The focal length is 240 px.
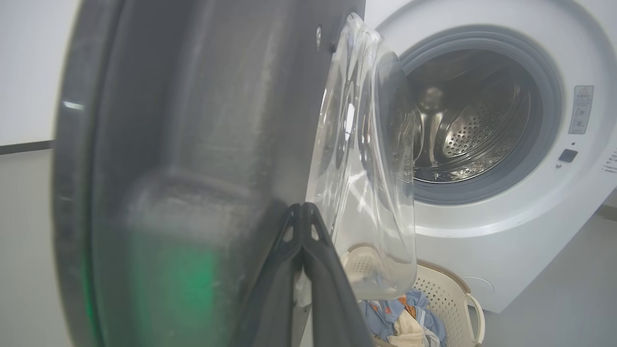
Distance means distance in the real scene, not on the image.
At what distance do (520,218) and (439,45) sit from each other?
36.3 centimetres

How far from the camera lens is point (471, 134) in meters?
0.453

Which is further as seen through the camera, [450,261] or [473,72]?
[450,261]

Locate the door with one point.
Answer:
(193, 121)

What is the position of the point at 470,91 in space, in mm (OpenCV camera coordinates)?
(288, -136, 411)

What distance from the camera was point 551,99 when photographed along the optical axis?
1.149 feet

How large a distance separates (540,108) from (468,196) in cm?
19.3

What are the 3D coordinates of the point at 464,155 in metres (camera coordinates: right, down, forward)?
(0.317, -0.027, 0.474)

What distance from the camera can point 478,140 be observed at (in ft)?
1.477

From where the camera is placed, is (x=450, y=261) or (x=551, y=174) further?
(x=450, y=261)

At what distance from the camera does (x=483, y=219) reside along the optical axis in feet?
1.589

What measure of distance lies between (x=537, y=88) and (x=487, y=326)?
0.557 metres

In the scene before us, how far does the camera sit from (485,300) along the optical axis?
564mm

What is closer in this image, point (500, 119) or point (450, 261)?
point (500, 119)

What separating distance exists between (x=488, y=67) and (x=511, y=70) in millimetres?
32

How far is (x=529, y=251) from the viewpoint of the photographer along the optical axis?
468mm

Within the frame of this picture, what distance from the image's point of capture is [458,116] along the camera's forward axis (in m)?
0.444

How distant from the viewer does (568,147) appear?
0.373m
